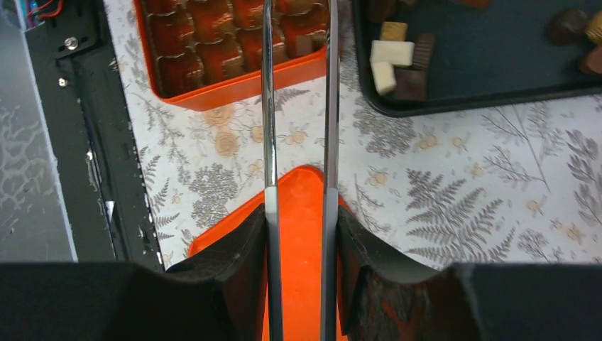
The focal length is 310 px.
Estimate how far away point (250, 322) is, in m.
0.09
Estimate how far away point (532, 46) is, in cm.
27.4
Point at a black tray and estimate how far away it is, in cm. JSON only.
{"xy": [498, 67], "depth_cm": 28.1}
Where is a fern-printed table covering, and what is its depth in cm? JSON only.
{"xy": [471, 185], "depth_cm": 29.1}
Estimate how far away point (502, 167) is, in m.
0.28
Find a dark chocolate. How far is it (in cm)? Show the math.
Position in the image: (410, 89)
Edges: (410, 100), (411, 69)
Apparent size = √((411 − 410)² + (100 − 69)²) = 31 px
Real size ≈ 2.8 cm
Depth = focal length × real size ÷ apparent size = 310 × 2.8 ÷ 31 = 28.0 cm
